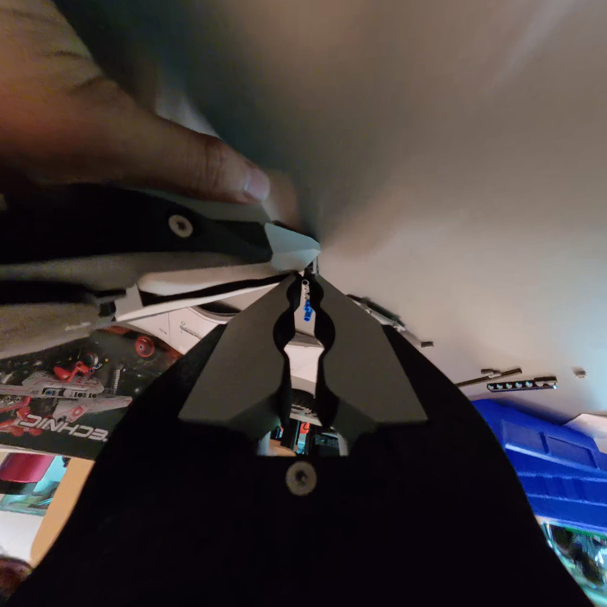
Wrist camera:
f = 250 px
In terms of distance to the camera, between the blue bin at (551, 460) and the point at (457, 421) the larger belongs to the blue bin at (551, 460).
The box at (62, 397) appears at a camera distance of 27.3 cm.
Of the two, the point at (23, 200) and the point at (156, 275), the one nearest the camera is the point at (23, 200).
